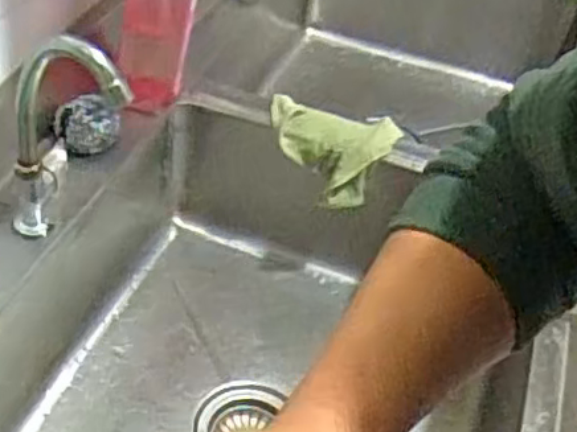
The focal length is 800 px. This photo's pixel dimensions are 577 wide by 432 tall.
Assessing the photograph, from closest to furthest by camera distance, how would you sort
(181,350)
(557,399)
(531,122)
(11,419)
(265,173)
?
(531,122), (557,399), (11,419), (181,350), (265,173)

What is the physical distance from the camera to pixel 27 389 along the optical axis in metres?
0.761

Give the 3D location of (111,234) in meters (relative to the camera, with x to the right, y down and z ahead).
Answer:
(-0.208, 0.022, 0.931)

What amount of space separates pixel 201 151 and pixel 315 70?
47.5 cm

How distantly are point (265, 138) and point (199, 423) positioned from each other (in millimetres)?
327

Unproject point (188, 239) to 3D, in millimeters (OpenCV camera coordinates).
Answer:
(-122, 29, 968)

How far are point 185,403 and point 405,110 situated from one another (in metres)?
0.726

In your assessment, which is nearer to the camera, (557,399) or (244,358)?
(557,399)

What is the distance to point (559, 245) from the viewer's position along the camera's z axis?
0.433m

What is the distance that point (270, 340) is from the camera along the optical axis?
0.884 meters

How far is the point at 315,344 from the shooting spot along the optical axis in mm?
876

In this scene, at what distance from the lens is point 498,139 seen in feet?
1.435

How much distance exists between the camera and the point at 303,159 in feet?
2.910

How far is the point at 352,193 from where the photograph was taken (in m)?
0.875

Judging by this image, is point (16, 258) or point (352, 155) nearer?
point (16, 258)

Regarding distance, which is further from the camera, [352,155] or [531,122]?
[352,155]

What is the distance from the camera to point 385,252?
0.428m

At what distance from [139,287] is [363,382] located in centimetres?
58.0

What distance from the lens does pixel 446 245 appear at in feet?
1.376

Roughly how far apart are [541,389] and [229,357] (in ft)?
1.089

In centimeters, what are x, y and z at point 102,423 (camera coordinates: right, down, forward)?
(-18.1, 20.2, 76.6)

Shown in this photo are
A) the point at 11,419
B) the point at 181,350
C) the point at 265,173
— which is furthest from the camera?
the point at 265,173

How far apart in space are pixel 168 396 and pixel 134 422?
48 millimetres
